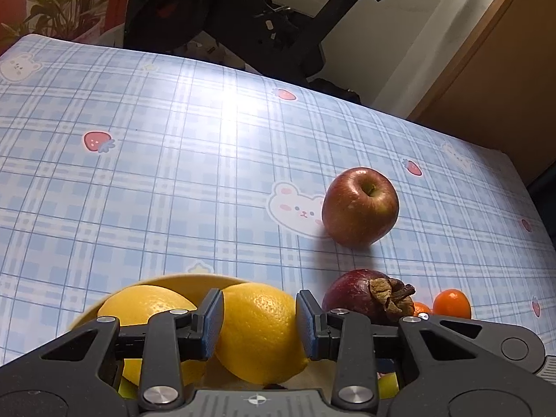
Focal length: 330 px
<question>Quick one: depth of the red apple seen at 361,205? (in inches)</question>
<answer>Roughly 9.2 inches.</answer>
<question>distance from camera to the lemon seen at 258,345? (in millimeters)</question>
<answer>140 millimeters, roughly.</answer>
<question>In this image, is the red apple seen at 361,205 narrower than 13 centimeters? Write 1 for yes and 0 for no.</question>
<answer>1</answer>
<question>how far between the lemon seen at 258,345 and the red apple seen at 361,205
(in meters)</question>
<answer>It's about 0.136 meters.</answer>
